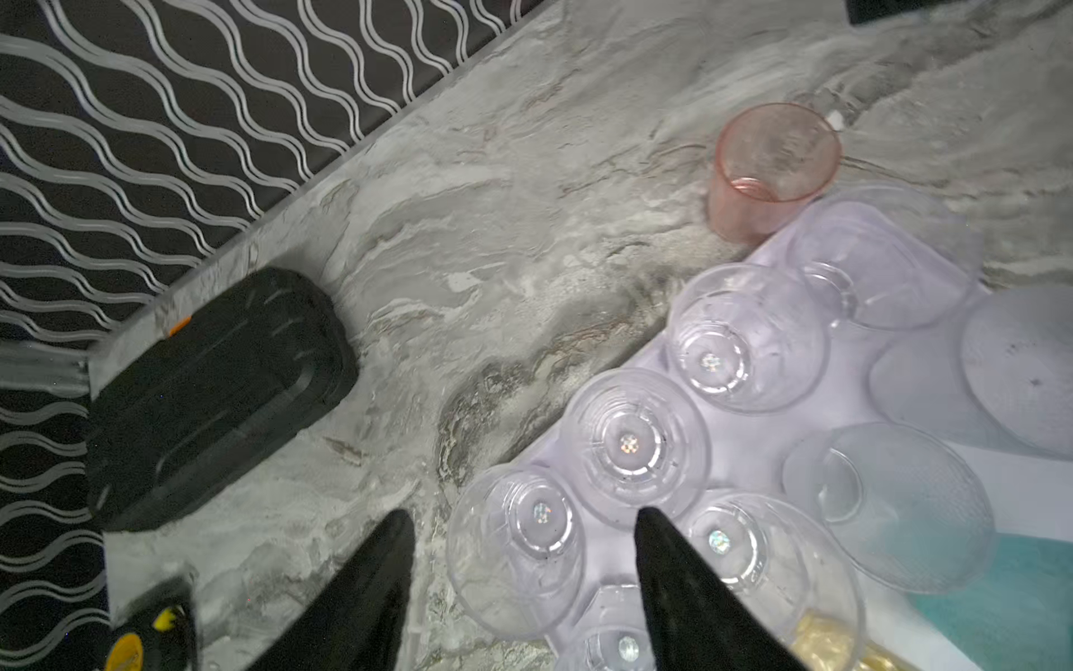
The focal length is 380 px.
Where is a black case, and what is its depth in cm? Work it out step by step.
Pixel: (255, 369)
Edges: (162, 340), (254, 464)
Apparent size = √((254 - 162)² + (464 - 340)²) = 154 px
Actual size ≈ 14.2 cm
Depth = focal length × actual size / apparent size = 380 × 14.2 / 154 = 35.0 cm
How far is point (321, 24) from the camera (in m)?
0.390
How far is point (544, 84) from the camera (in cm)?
41.2
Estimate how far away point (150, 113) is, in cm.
37.3
